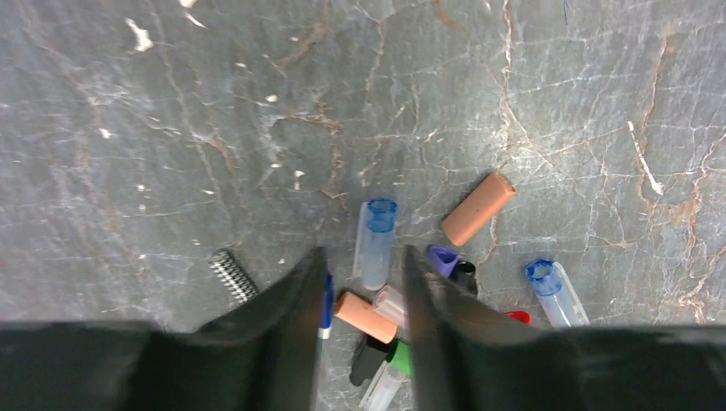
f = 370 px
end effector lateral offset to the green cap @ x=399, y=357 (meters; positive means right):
0.017
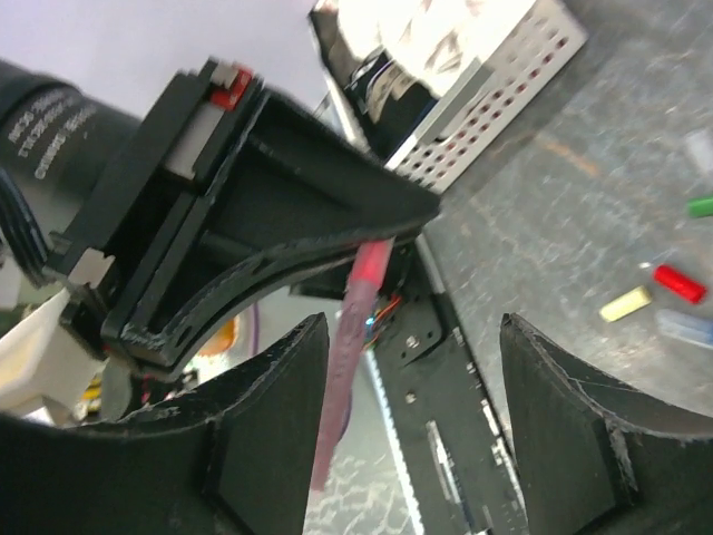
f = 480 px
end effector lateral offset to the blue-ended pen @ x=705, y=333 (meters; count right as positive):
0.170
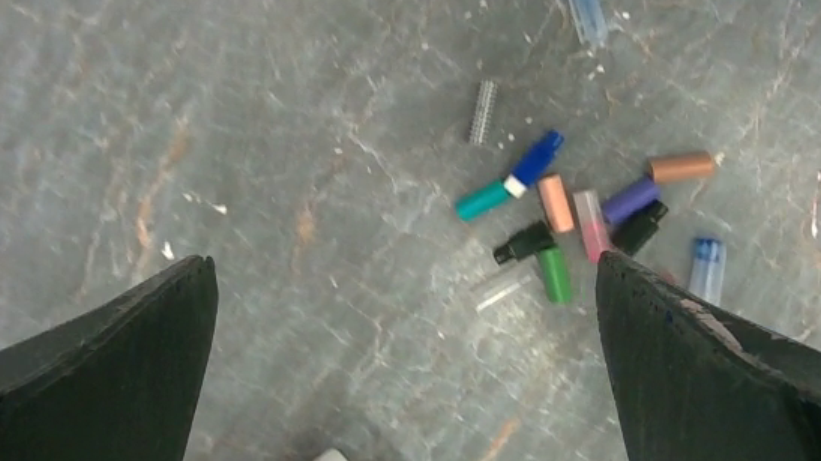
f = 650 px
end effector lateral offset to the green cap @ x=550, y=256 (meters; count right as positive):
0.078
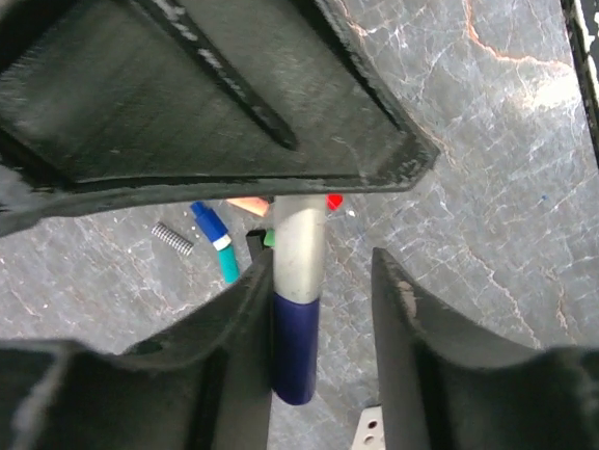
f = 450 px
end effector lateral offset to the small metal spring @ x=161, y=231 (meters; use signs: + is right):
-0.135
